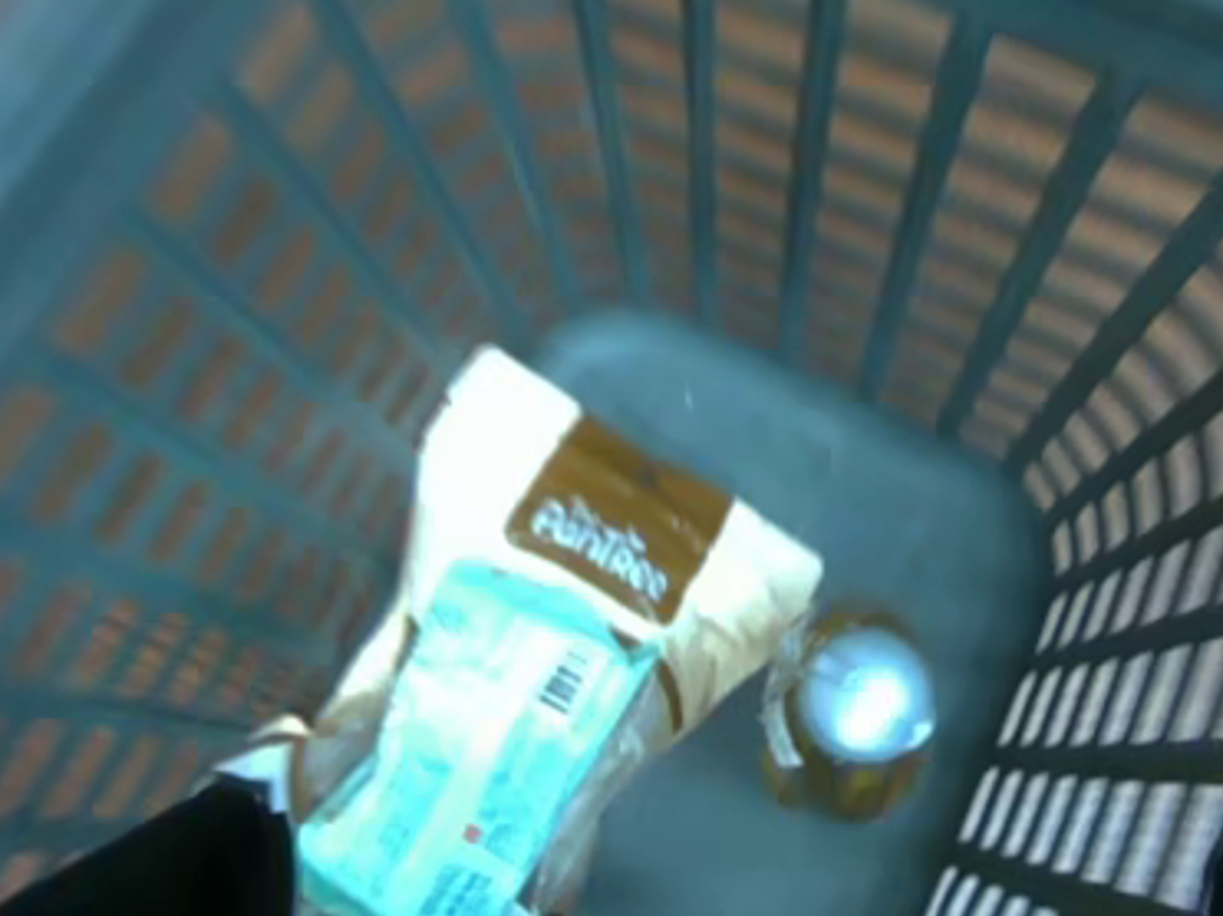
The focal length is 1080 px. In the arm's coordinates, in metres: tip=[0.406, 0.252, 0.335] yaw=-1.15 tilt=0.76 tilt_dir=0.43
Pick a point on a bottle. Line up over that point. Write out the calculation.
Bottle: pixel (845, 693)
Going straight down, the gripper lands at: (734, 820)
Error right in the image ≈ 0.025 m
Error up in the image ≈ 0.028 m
Image right, in the arm's axes = (cos(yaw), sin(yaw)) = (cos(-1.15), sin(-1.15)) = (0.408, -0.913)
Image up, in the arm's axes = (-sin(yaw), cos(yaw)) = (0.913, 0.408)
Move = error right × image right + error up × image up = 0.025 × (0.408, -0.913) + 0.028 × (0.913, 0.408) = (0.036, -0.011) m
Target = tip + move = (0.406, 0.252) + (0.036, -0.011) = (0.442, 0.241) m
Length of the move = √(0.036² + (-0.011)²) = 0.038 m
Already lined up (within 0.02 m)? 0.038 ≥ 0.02, so no
